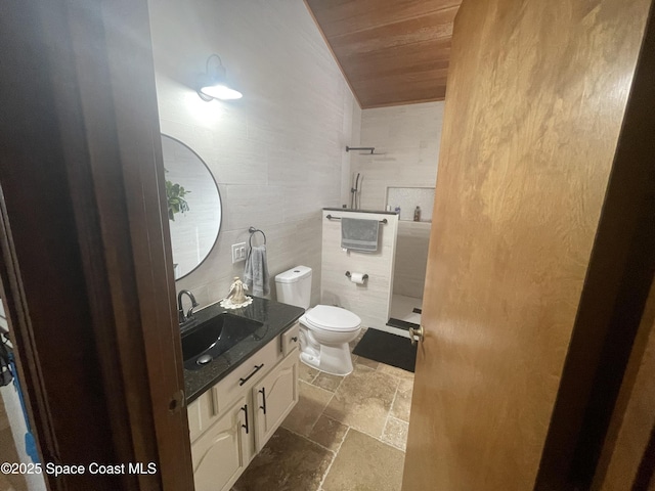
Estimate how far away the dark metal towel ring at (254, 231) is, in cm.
181.8
